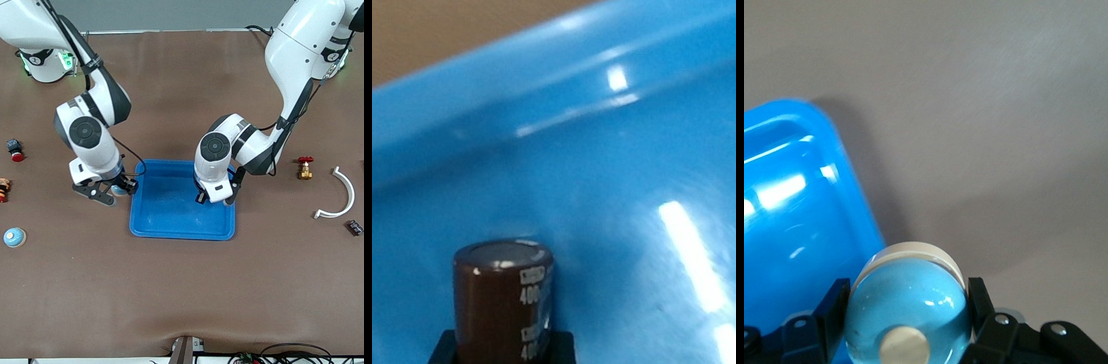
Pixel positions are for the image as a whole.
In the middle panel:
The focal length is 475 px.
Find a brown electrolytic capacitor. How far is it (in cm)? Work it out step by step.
Position in the image: (499, 315)
Endpoints: (458, 353), (543, 353)
Size in the image = 543 − 458 = 85 px
Physical size ≈ 2.4 cm
Distance from the camera = focal length × physical size ÷ size in the image = 475 × 2.4 ÷ 85 = 13.4 cm
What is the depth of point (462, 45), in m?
0.14
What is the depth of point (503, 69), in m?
0.11
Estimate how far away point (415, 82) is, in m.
0.11
